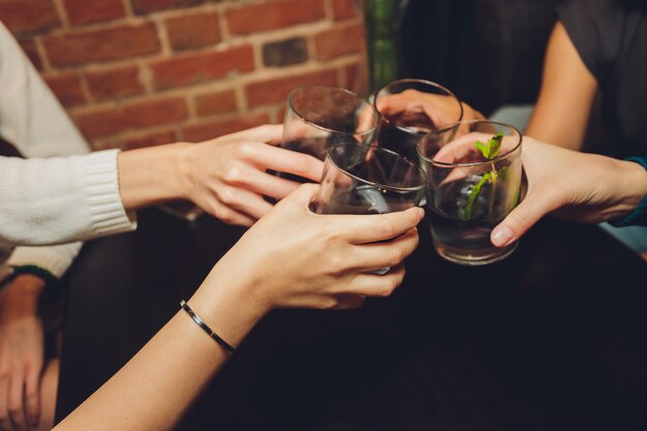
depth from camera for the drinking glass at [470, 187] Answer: Its depth is about 49.5 centimetres.
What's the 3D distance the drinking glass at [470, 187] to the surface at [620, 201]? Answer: I get 13.8 centimetres.
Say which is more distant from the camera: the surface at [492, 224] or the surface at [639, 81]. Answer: The surface at [639, 81] is more distant.
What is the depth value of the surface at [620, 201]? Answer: About 55.3 centimetres from the camera.
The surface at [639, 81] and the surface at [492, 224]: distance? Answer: approx 29.5 centimetres
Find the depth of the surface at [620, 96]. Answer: 70.9 centimetres.
